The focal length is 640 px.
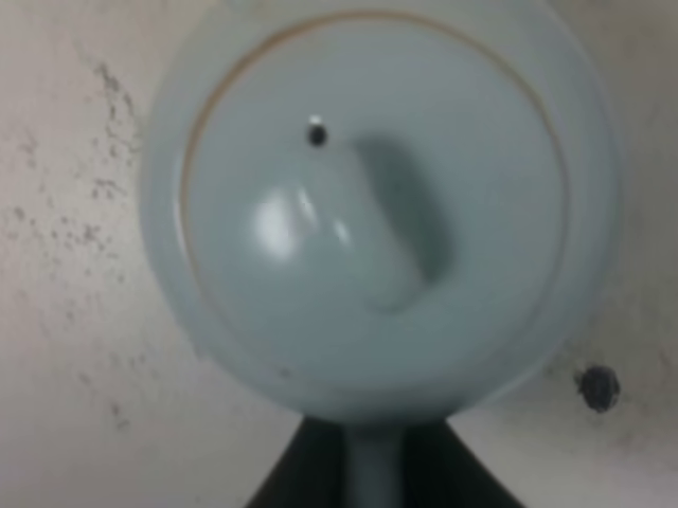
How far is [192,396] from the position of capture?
17.0 cm

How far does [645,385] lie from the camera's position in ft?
0.508

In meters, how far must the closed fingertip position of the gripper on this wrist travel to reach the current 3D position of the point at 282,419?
0.047

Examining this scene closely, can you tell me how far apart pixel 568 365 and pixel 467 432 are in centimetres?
6.1

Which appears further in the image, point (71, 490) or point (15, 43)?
point (71, 490)

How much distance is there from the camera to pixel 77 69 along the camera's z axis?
6.09 inches

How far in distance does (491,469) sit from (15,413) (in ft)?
0.453

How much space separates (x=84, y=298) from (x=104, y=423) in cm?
3.5

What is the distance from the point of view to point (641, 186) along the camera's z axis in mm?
145

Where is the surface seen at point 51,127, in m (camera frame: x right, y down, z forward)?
(-0.071, -0.031, 0.159)

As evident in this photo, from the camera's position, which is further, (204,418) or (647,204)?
(204,418)

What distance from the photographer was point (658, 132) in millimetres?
142

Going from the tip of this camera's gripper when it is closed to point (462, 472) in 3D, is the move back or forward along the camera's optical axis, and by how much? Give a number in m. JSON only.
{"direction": "back", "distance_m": 0.021}

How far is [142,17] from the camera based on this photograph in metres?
0.150

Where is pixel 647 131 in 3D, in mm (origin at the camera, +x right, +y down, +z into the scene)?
(67, -27, 143)

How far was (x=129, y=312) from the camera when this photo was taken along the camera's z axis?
0.546 feet

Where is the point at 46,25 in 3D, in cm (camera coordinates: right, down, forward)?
(-7.0, -5.4, 15.3)

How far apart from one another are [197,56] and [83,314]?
0.238ft

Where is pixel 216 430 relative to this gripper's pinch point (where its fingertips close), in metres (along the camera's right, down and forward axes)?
(-0.035, 0.016, 0.051)

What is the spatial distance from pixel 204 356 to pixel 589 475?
10.1 cm

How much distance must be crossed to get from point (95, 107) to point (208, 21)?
35 millimetres

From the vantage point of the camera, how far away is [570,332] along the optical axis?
0.505ft

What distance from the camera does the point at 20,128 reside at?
16.0 cm

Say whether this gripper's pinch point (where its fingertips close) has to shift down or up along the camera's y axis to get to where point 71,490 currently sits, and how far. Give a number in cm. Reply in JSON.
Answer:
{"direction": "down", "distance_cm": 3.5}
